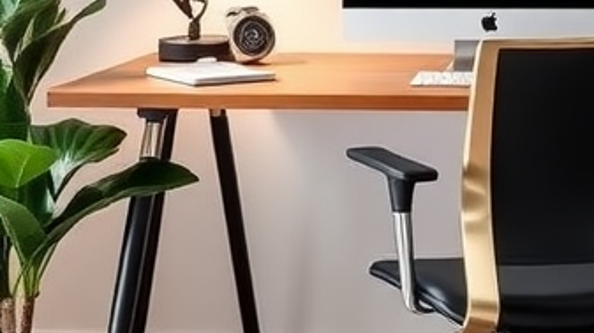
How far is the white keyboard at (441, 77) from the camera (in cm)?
353.3
